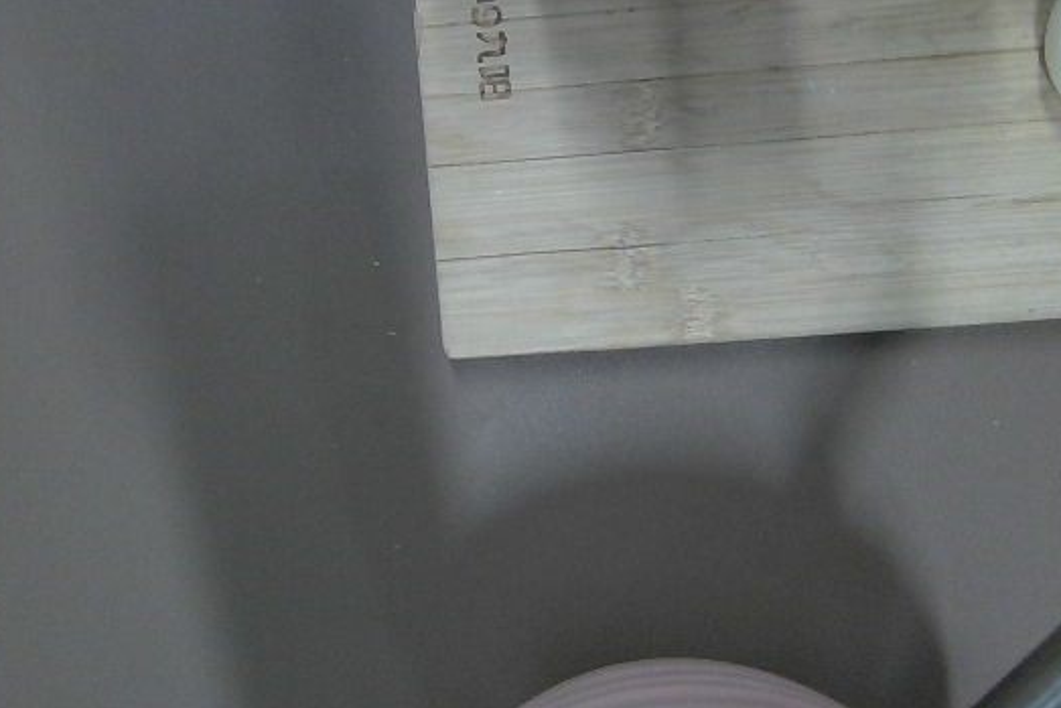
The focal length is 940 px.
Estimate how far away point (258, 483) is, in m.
0.339
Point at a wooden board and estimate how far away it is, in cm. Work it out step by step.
Pixel: (729, 149)
Edges: (420, 63), (1041, 25)
Size in the image = √((1041 - 420)² + (63 - 25)²) = 622 px
True size ≈ 19.5 cm
Depth = focal length × true size / size in the image = 940 × 19.5 / 622 = 29.5 cm
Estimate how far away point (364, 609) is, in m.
0.341
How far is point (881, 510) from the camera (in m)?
0.328
